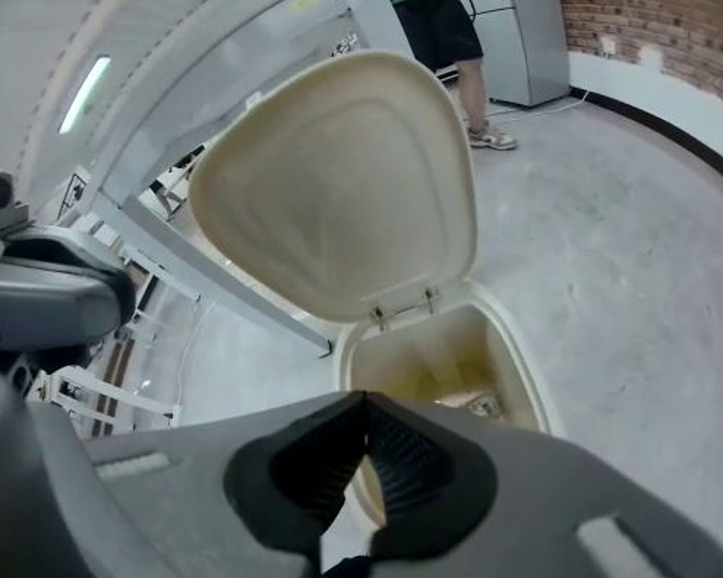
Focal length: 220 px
Relative to the camera, pixel (324, 327) sits at a depth of 83.8 cm.
Comparing pixel (180, 321) and pixel (229, 362), the more distant object is pixel (180, 321).
The z-distance from the camera to pixel (268, 366) is 88.8 cm.
Relative to the camera, pixel (529, 174) sits at a depth of 74.4 cm.
Seen from the camera, pixel (529, 155) lies at a depth of 79.5 cm.
